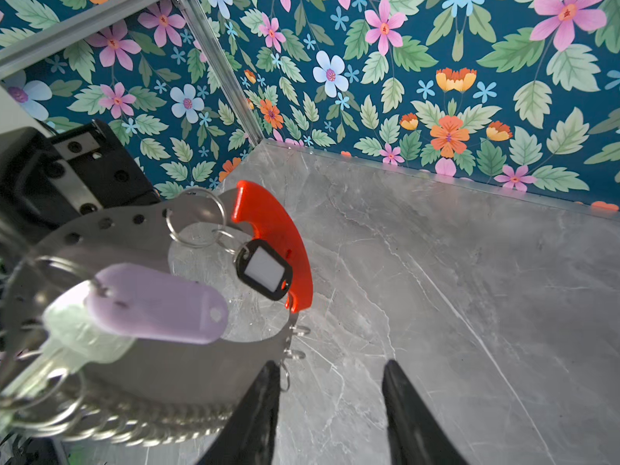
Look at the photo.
<question>I want the one farther from the camera, the spot at pixel x=425, y=244 or the spot at pixel x=427, y=321.</question>
<answer>The spot at pixel x=425, y=244.</answer>
<question>Depth to the spot at pixel x=606, y=181, please.</question>
<answer>36.5 cm.</answer>
<question>Looking at this photo, what's the depth of the spot at pixel x=491, y=68?</question>
<answer>36.2 cm.</answer>
